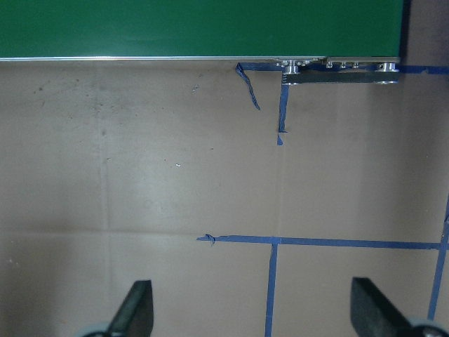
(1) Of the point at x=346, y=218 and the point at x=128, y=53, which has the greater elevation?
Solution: point at x=128, y=53
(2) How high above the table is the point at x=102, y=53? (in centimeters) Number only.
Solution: 7.2
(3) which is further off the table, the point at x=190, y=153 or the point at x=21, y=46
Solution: point at x=21, y=46
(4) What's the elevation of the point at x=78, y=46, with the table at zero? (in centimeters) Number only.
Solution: 7.1
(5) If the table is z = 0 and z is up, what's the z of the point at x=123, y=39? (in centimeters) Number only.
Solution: 7.1
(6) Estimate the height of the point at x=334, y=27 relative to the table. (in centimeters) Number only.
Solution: 7.1
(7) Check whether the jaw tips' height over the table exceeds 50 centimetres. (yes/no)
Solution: no
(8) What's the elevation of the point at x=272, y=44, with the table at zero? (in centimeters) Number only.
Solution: 7.1
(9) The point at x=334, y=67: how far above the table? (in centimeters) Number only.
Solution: 5.7
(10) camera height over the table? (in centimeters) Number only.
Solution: 44.7
